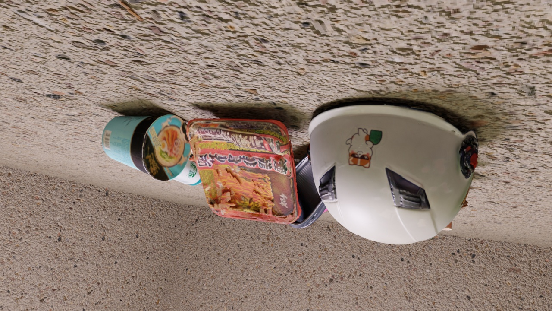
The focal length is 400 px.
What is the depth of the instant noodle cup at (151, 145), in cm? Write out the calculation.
Endpoints: (103, 149), (190, 150)
Actual size ≈ 14.8 cm
Apparent size = √((190 - 103)² + (150 - 149)²) = 87 px
Depth = focal length · actual size / apparent size = 400 · 14.8 / 87 = 68.0 cm
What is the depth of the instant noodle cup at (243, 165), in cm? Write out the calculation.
Endpoints: (197, 169), (295, 169)
Actual size ≈ 15.3 cm
Apparent size = 295 - 197 = 98 px
Depth = focal length · actual size / apparent size = 400 · 15.3 / 98 = 62.4 cm
